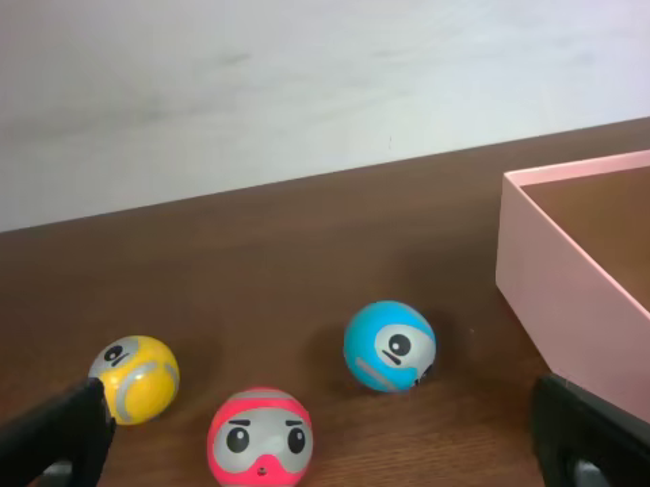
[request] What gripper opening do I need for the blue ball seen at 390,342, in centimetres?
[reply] 6
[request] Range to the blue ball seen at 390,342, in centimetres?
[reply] 26
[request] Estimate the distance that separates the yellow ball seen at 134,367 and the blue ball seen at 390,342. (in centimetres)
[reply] 16
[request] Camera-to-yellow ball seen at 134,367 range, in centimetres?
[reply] 28
